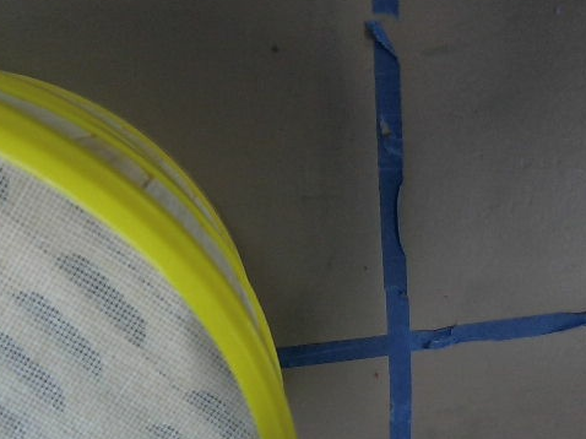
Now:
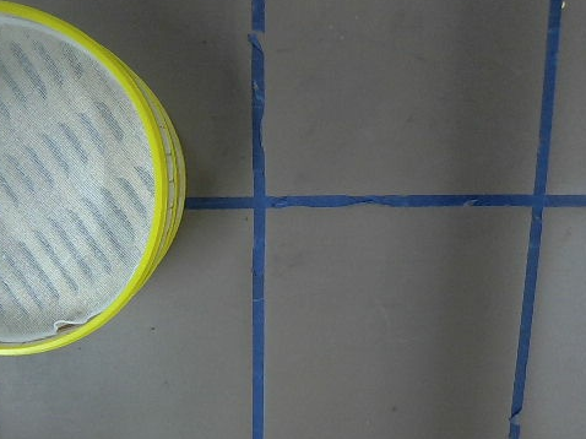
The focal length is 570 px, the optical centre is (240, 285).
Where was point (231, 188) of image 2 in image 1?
[345, 323]
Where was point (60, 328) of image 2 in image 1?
out of view
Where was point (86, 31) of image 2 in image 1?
[27, 51]
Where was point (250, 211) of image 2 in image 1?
[383, 360]
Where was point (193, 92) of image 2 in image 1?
[260, 153]
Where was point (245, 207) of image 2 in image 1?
[374, 354]
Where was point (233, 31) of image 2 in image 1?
[335, 19]
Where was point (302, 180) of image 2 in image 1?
[479, 295]
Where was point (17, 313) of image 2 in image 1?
out of view
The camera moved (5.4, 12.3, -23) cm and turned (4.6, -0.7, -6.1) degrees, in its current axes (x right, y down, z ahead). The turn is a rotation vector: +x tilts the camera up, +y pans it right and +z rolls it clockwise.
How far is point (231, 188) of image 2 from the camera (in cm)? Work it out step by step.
Same point in image 1: (345, 323)
Lens distortion: small
With the camera's turn undone = (345, 323) rotated by (-4.6, 0.7, 6.1) degrees = (346, 381)
Disparity in y = 381 - 188 = 193 px
Pixels from centre = 381 - 285 = 96 px
Depth = (focal length * move down - pixels from centre * move ahead) / disparity = (570 * 12.3 - 96 * (-23)) / 193 = (7011 - (-2208)) / 193 = 9219 / 193 = 47.8 cm
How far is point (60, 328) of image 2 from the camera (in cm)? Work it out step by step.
Same point in image 1: out of view, so can't triangulate
Depth: about 39.9 cm
